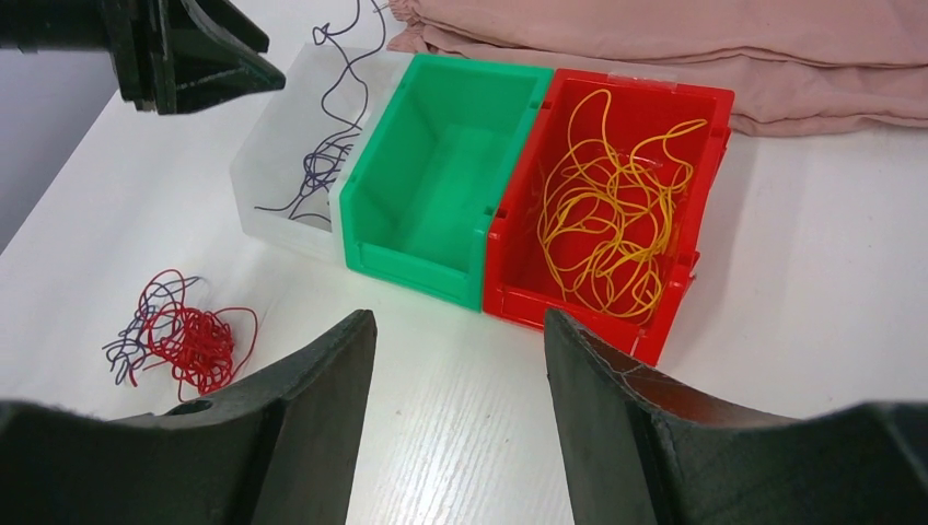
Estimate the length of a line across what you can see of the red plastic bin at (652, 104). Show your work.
Physical size ~ 11.9 cm
Edge pixels: (513, 172), (698, 230)
Apparent size = sqrt((698 - 513)**2 + (230 - 172)**2) = 194 px
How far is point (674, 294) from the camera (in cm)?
26.5
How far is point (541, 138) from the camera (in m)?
0.324
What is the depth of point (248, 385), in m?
0.087
